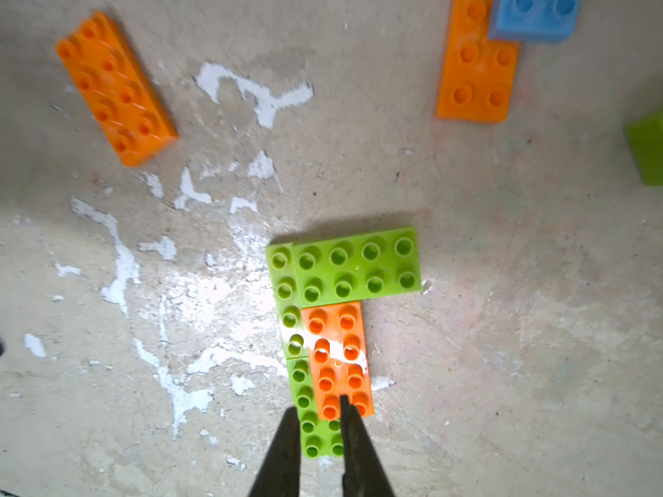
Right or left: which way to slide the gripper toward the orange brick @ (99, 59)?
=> Left.
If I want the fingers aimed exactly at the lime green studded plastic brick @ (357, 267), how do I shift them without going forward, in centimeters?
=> Just 1.9 cm right and 1.2 cm up.
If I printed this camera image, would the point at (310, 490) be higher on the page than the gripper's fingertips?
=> No.
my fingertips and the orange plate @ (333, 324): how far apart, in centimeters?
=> 6.9 cm from the fingertips.
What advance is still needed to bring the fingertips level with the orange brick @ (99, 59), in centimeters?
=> Around 11.4 cm to go.
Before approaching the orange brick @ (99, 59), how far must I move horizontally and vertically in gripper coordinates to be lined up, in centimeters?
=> Shift 11.2 cm left and 10.0 cm up.
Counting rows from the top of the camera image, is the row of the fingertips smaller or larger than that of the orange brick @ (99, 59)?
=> The row number is larger for the fingertips.
